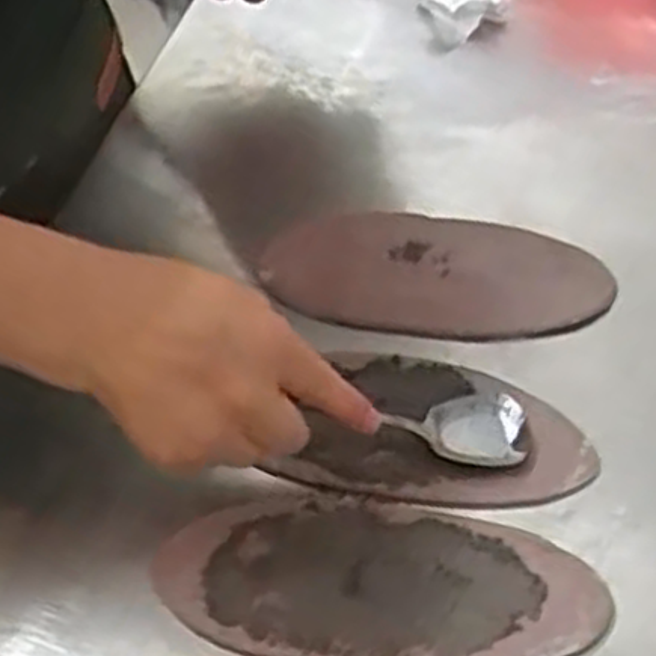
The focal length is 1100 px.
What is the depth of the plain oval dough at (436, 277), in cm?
59.4
